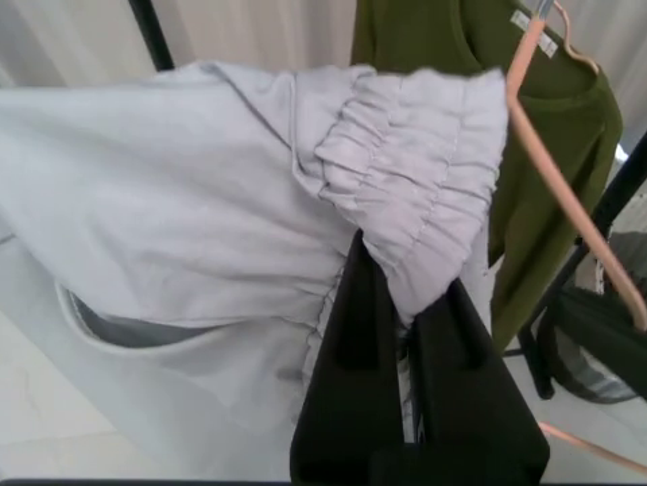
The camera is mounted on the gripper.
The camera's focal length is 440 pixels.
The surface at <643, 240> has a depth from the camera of 43.7 inches.
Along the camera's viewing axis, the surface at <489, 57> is 18.9 inches out.
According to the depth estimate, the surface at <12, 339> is 53.3 inches from the camera.
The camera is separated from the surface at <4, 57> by 46.8 inches.
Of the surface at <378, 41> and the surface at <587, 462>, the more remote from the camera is the surface at <587, 462>.
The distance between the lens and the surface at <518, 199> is 21.6 inches.
